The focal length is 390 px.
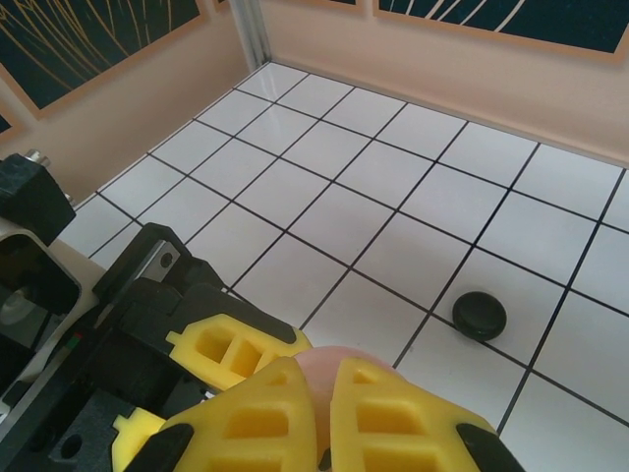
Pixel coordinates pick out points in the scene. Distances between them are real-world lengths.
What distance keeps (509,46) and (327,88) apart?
0.938ft

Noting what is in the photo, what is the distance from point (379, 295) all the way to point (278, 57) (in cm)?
58.2

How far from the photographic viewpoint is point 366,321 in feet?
1.318

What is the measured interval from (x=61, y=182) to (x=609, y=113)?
0.770m

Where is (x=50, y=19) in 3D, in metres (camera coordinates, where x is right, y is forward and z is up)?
(-0.353, 0.516, 0.296)

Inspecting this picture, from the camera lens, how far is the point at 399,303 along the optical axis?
1.339 ft

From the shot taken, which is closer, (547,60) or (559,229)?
(559,229)

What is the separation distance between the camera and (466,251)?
0.434 metres

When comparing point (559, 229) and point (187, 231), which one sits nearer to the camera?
point (559, 229)

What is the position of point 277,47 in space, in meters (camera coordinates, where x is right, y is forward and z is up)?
(-0.073, 0.769, 0.383)

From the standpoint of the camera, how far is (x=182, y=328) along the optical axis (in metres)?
0.126

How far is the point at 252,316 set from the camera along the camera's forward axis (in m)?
0.126

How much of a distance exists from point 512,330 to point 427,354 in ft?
0.283

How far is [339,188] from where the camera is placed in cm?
52.0

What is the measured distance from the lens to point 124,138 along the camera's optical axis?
65.2 cm

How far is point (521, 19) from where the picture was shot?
461 millimetres

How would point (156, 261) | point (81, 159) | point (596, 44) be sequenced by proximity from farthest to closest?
point (81, 159), point (596, 44), point (156, 261)

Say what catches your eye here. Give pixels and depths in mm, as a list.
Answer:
- black case (479, 317): 366 mm
